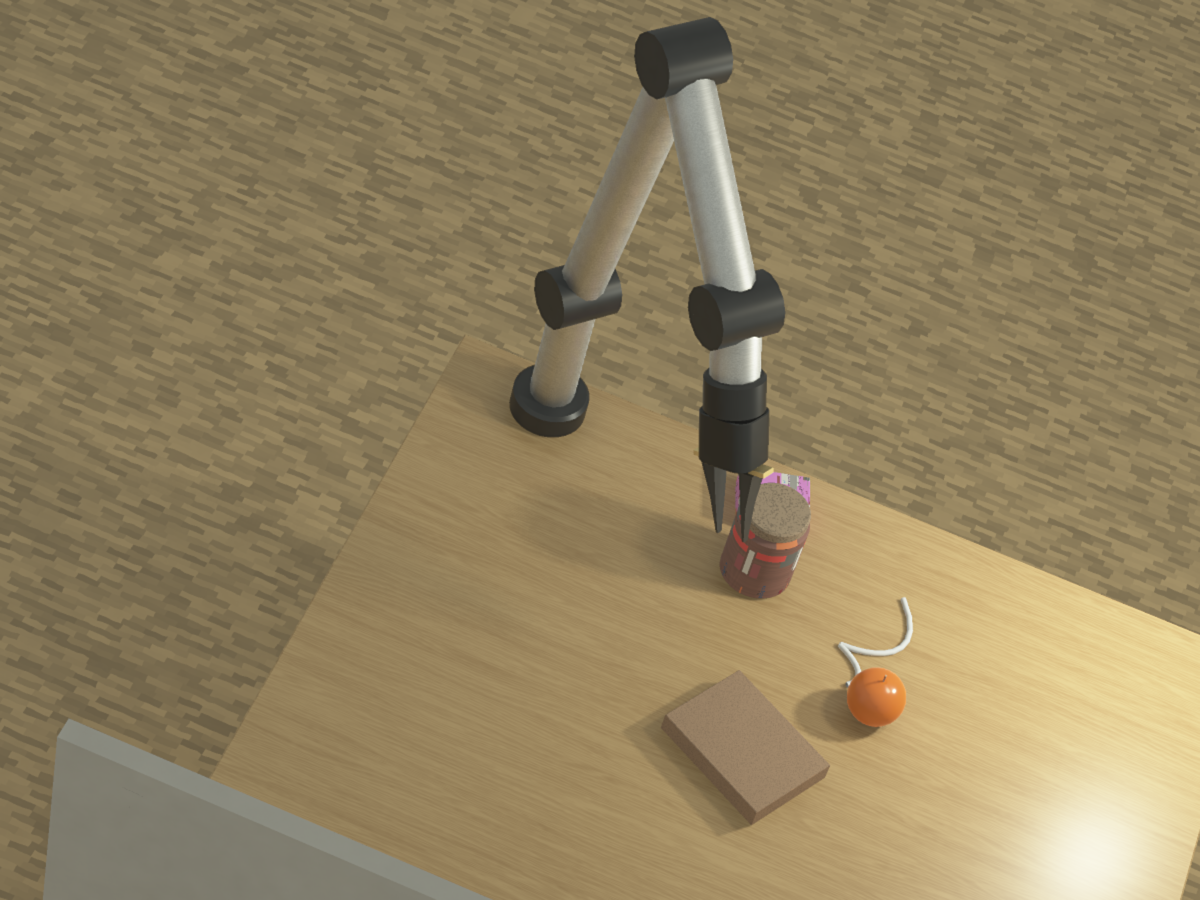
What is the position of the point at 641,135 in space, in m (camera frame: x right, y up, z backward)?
(0.041, 0.314, -2.994)

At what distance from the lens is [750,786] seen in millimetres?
3096

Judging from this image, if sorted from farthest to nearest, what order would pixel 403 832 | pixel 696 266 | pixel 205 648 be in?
1. pixel 696 266
2. pixel 205 648
3. pixel 403 832

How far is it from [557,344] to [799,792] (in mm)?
561

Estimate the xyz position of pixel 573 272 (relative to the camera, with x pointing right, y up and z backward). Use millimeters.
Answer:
(-28, 189, -3202)

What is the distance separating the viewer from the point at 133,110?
4481 millimetres

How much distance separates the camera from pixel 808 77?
481.3 cm

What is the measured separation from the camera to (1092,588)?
166.49 inches

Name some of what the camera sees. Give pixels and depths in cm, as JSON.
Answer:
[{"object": "jar", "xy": [767, 543], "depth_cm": 321.6}]

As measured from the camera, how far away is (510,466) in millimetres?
3346

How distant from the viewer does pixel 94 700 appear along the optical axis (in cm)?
379.6

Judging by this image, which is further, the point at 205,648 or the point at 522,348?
the point at 522,348

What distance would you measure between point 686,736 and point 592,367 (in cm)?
127.4

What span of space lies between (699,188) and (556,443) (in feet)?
1.753

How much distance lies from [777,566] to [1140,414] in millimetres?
1381

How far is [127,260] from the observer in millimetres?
4286

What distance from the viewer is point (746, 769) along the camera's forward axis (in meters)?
3.109
